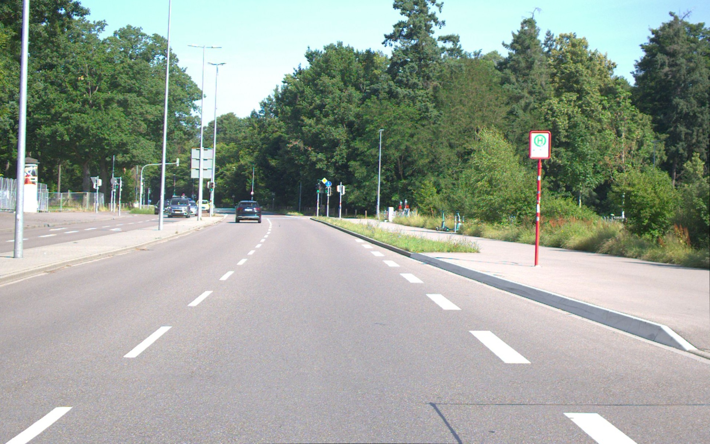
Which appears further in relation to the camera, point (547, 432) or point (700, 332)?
point (700, 332)

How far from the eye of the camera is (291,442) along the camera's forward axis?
8.20 meters

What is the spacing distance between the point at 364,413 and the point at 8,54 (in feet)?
171

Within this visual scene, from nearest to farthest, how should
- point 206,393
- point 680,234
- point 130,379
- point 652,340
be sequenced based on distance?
1. point 206,393
2. point 130,379
3. point 652,340
4. point 680,234

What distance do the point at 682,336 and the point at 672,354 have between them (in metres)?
0.72

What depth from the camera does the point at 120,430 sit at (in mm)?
8582

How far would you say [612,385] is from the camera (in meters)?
11.0

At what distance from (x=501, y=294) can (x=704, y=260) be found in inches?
523

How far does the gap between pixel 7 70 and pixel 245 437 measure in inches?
1781

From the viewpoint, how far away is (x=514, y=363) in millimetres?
12389

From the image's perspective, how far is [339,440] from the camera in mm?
8174

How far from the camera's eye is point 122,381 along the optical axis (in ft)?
35.3

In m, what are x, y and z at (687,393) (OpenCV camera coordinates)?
(2.82, 1.47, 10.66)

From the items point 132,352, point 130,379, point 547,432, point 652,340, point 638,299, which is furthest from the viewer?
point 638,299

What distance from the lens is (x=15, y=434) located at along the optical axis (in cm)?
826

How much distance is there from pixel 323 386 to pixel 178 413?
67.6 inches

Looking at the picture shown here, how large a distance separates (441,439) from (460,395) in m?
1.90

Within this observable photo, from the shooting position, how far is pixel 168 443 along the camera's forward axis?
317 inches

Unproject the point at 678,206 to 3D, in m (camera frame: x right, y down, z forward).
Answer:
(10.26, -0.35, 39.95)

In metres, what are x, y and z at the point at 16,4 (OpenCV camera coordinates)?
(-15.04, -9.46, 56.65)

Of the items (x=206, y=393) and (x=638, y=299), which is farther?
(x=638, y=299)

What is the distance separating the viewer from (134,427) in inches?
340

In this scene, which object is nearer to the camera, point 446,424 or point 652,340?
point 446,424
